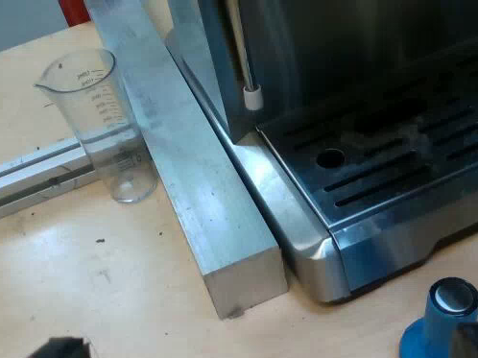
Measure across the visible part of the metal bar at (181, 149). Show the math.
Actual span ≈ 5.0 cm
Edge pixels: (153, 161), (215, 135)
Apparent span = sqrt((215 - 153)^2 + (161 - 135)^2) = 67 px
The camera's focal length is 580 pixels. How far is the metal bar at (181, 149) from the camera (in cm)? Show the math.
Distance = focal length * actual span / apparent span = 580 * 5.0 / 67 = 43.3 cm
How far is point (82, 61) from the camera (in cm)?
42.7
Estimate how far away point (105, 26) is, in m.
0.56
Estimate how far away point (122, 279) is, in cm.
43.1
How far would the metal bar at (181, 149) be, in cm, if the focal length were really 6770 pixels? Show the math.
Distance = focal length * actual span / apparent span = 6770 * 5.0 / 67 = 505.2 cm
